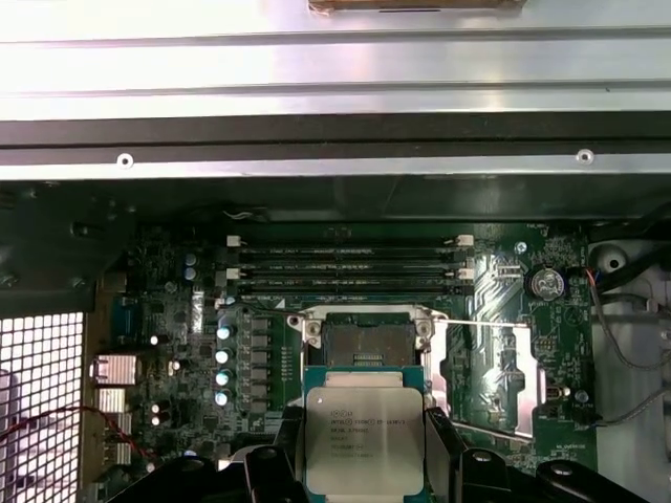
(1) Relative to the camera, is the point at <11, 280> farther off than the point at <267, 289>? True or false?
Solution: false
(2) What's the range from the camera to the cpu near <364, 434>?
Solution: about 14.6 centimetres
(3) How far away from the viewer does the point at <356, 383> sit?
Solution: about 15.1 centimetres
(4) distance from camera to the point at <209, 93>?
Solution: about 30.4 centimetres
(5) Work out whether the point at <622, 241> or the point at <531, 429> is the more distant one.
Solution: the point at <622, 241>
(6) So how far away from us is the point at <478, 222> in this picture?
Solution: about 27.3 centimetres
